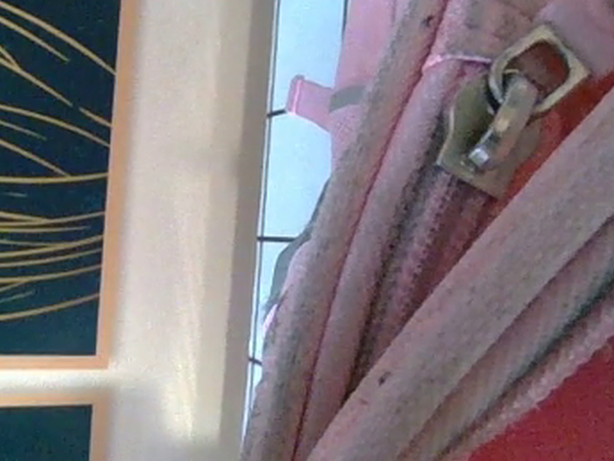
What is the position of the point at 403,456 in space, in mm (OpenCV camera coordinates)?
(10, 24, 73)

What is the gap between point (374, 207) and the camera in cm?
8.5

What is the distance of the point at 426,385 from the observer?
0.230 feet

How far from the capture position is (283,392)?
0.266ft

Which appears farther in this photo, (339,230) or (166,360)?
(166,360)

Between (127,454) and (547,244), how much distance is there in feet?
1.960

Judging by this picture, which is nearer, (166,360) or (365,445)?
(365,445)

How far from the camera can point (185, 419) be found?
630 mm

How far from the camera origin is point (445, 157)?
86 mm

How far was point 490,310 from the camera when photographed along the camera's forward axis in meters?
0.070

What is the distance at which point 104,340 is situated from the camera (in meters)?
0.592

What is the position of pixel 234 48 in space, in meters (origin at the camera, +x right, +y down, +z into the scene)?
(-0.066, -0.162, 0.645)

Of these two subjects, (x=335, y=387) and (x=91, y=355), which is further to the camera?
(x=91, y=355)

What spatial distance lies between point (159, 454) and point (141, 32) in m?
0.371

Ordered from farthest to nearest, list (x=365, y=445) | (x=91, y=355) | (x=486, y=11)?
(x=91, y=355)
(x=486, y=11)
(x=365, y=445)

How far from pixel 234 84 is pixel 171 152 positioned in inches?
3.38

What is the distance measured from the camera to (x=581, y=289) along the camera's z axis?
0.237 feet

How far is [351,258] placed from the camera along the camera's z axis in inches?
3.29

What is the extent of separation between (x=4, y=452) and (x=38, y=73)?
31.1 cm

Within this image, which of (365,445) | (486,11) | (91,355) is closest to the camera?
(365,445)

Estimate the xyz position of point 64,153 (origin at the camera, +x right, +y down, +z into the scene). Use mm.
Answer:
(-200, -63, 574)

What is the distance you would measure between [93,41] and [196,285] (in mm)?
225

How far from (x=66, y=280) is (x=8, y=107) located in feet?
0.477
